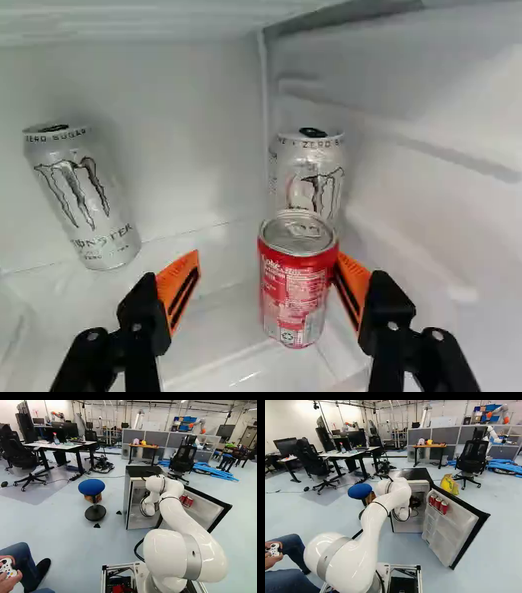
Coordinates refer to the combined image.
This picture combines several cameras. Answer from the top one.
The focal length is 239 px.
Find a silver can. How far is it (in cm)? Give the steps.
Location: (312, 174)
Edges: (269, 169), (343, 180)
Apparent size = sqrt((343 - 269)**2 + (180 - 169)**2) = 75 px
Actual size ~ 5.9 cm
Distance = focal length * actual size / apparent size = 239 * 5.9 / 75 = 18.8 cm
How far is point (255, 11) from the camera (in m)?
0.12
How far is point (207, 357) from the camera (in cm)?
34.6
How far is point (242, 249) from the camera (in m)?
0.40
